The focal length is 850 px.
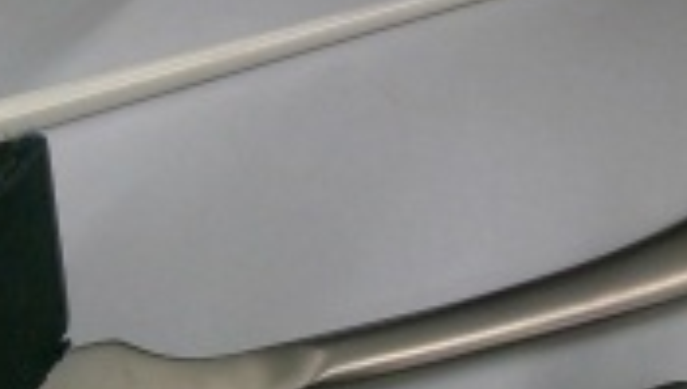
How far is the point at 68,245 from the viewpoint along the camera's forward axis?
16.8cm

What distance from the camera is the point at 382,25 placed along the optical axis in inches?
8.31

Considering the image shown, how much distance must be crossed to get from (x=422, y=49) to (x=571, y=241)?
0.062 meters

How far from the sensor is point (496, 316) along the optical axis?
0.159 m

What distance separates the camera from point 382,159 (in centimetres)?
18.5

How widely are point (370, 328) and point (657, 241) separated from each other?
0.200 feet

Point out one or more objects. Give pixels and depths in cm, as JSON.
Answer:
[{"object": "metal knife", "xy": [453, 328], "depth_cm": 15.8}]

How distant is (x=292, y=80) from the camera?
0.650ft

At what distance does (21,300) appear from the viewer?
8.0cm

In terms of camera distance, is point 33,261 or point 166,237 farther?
point 166,237

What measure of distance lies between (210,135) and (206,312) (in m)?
0.043

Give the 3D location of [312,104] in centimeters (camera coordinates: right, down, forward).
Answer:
(-0.7, -2.1, 19.4)

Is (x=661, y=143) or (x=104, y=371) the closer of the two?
(x=104, y=371)

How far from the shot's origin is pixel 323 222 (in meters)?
0.174

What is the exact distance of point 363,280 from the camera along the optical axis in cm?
16.6

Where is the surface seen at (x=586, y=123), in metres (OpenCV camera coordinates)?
(0.056, -0.016, 0.193)

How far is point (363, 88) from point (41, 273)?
124 millimetres

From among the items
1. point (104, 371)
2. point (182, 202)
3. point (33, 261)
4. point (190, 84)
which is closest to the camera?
point (33, 261)
